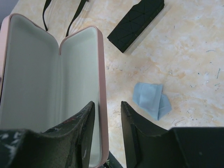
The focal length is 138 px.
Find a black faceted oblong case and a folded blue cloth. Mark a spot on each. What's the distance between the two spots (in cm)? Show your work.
Black faceted oblong case: pixel (136, 22), depth ≈ 34.8 cm
Folded blue cloth: pixel (150, 100), depth ≈ 35.0 cm
Offset in the image plane ≈ 19.9 cm
Depth offset = 35.0 - 34.8 = 0.2 cm
Total distance = √(offset in the image plane² + depth offset²) = √(19.9² + 0.2²) = 19.9 cm
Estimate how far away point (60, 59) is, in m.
0.197
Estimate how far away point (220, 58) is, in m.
0.308
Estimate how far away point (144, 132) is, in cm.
6.9
